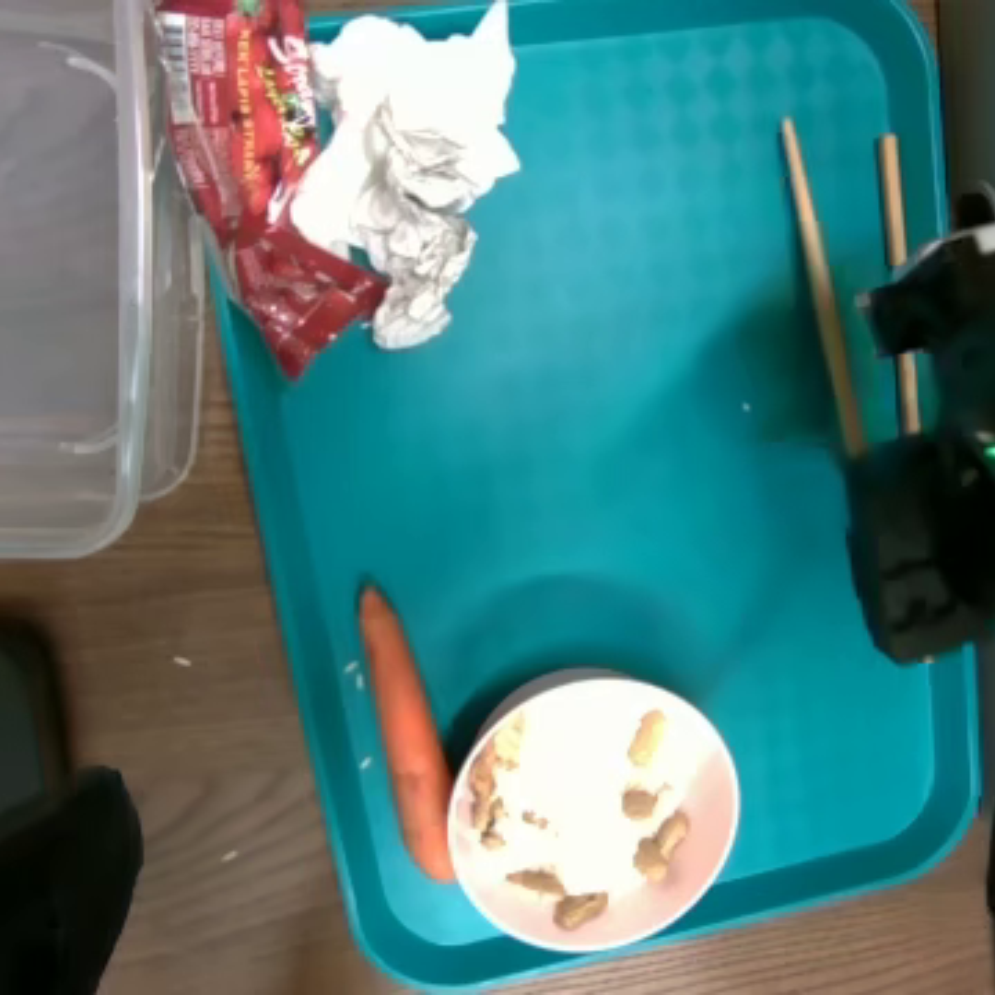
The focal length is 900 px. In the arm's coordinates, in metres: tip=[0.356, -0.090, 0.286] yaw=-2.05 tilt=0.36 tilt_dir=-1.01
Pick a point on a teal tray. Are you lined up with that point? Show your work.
Teal tray: pixel (567, 471)
Spot straight below the gripper: (435, 480)
Offset right in the image ≈ 0.055 m
Offset up in the image ≈ 0.003 m
Image right, in the arm's axes = (cos(yaw), sin(yaw)) = (cos(-2.05), sin(-2.05)) = (-0.461, -0.887)
Image up, in the arm's axes = (-sin(yaw), cos(yaw)) = (0.887, -0.461)
Move = offset right × image right + offset up × image up = 0.055 × (-0.461, -0.887) + 0.003 × (0.887, -0.461) = (-0.023, -0.050) m
New position = tip + move = (0.356, -0.090) + (-0.023, -0.050) = (0.333, -0.140) m
Length of the move = √((-0.023)² + (-0.050)²) = 0.055 m
Lined up (within 0.02 m)? 0.055 ≥ 0.02, so no
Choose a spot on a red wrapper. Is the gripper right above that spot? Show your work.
Red wrapper: pixel (236, 56)
Spot straight below the gripper: (435, 480)
Offset right in the image ≈ -0.068 m
Offset up in the image ≈ 0.153 m
Image right, in the arm's axes = (cos(yaw), sin(yaw)) = (cos(-2.05), sin(-2.05)) = (-0.461, -0.887)
Image up, in the arm's axes = (-sin(yaw), cos(yaw)) = (0.887, -0.461)
Move = offset right × image right + offset up × image up = -0.068 × (-0.461, -0.887) + 0.153 × (0.887, -0.461) = (0.167, -0.010) m
New position = tip + move = (0.356, -0.090) + (0.167, -0.010) = (0.523, -0.100) m
Length of the move = √(0.167² + (-0.010)²) = 0.167 m
Lined up (within 0.02 m)? 0.167 ≥ 0.02, so no
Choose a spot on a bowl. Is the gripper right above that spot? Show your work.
Bowl: pixel (579, 708)
Spot straight below the gripper: (435, 480)
Offset right in the image ≈ 0.059 m
Offset up in the image ≈ -0.100 m
Image right, in the arm's axes = (cos(yaw), sin(yaw)) = (cos(-2.05), sin(-2.05)) = (-0.461, -0.887)
Image up, in the arm's axes = (-sin(yaw), cos(yaw)) = (0.887, -0.461)
Move = offset right × image right + offset up × image up = 0.059 × (-0.461, -0.887) + (-0.100) × (0.887, -0.461) = (-0.116, -0.006) m
New position = tip + move = (0.356, -0.090) + (-0.116, -0.006) = (0.240, -0.096) m
Length of the move = √((-0.116)² + (-0.006)²) = 0.116 m
Lined up (within 0.02 m)? 0.116 ≥ 0.02, so no
